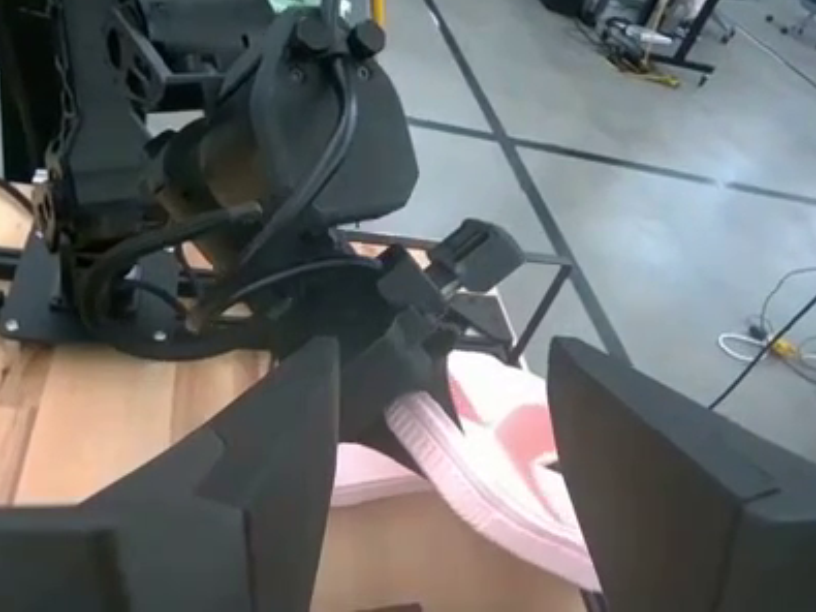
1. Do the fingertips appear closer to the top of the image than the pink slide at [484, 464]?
Yes.
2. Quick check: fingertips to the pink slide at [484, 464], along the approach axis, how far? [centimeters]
Estimated 17.1 cm.
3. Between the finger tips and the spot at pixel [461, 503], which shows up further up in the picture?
The finger tips are further up in the picture.
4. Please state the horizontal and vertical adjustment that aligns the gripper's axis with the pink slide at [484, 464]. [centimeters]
Go 3.4 cm right and 15.9 cm down.
